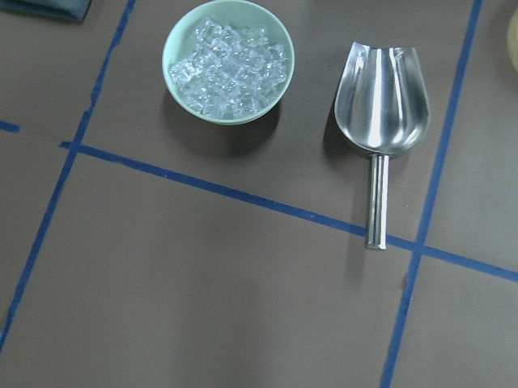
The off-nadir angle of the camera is 8°.
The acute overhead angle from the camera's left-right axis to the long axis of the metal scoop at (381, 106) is 83°.
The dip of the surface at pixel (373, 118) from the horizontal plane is 11°.
